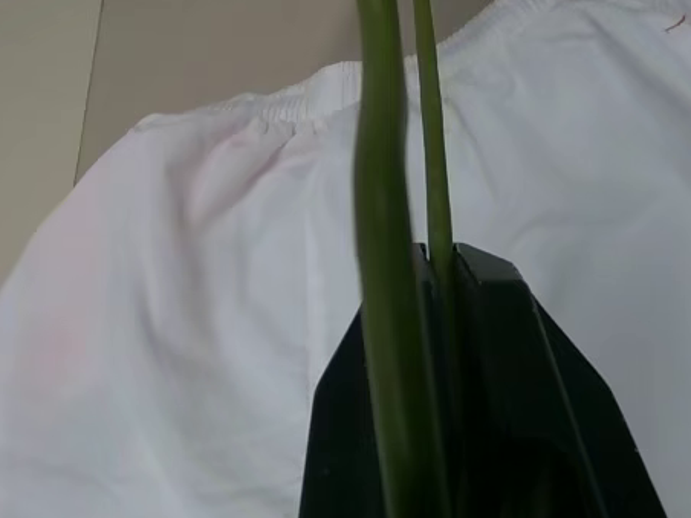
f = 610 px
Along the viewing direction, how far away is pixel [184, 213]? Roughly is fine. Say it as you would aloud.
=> Twenty-six centimetres
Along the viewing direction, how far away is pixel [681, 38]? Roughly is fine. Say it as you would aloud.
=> Twenty-two centimetres
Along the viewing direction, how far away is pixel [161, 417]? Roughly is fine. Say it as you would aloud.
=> Twenty-four centimetres
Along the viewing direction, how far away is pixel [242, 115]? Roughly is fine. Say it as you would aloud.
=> Twenty-eight centimetres
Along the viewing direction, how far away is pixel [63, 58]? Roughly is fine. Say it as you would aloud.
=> Forty-four centimetres
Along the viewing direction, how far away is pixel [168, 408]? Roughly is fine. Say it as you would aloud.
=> Twenty-four centimetres
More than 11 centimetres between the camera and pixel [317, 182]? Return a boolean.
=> True
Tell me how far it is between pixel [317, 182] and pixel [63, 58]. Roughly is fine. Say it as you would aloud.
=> Twenty-nine centimetres
